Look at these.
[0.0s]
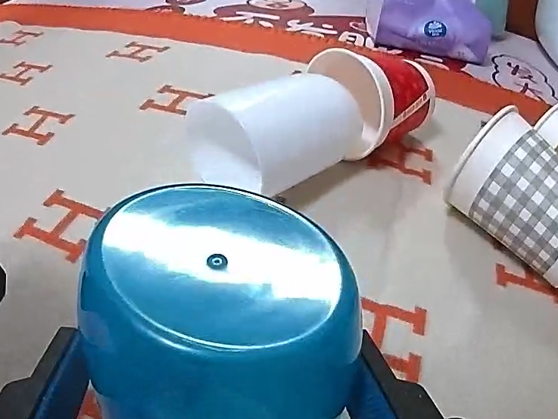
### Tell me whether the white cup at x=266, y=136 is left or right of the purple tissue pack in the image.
left

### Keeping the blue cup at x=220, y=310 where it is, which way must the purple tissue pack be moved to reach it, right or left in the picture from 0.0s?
left

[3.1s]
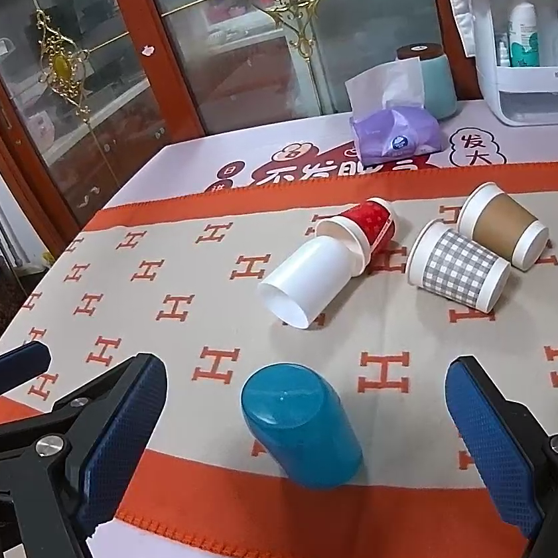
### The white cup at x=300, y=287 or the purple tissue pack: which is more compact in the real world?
the white cup

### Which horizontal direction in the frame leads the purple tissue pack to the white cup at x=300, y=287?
left

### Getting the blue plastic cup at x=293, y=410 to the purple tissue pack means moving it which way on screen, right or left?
right

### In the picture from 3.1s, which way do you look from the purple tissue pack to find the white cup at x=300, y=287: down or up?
down

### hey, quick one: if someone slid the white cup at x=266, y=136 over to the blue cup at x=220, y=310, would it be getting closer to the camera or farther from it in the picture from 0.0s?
closer

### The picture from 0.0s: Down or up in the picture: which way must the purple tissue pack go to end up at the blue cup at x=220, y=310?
down

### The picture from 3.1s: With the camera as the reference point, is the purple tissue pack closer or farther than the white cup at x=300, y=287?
farther

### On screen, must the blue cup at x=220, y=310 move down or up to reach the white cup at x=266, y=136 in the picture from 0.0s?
up

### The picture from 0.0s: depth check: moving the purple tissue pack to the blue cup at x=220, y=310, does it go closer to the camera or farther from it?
closer

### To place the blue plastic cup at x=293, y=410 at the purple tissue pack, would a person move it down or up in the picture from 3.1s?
up

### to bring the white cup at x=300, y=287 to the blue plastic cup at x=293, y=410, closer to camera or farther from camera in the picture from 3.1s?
closer

